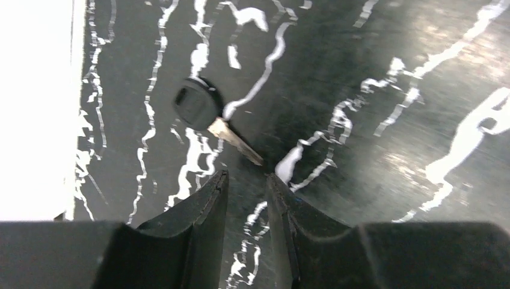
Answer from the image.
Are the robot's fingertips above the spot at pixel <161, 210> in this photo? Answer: yes
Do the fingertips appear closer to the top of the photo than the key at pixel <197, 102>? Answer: no
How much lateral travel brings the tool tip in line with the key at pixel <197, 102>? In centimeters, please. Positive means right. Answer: -2.7
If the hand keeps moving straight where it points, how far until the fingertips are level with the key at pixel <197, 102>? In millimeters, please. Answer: 30
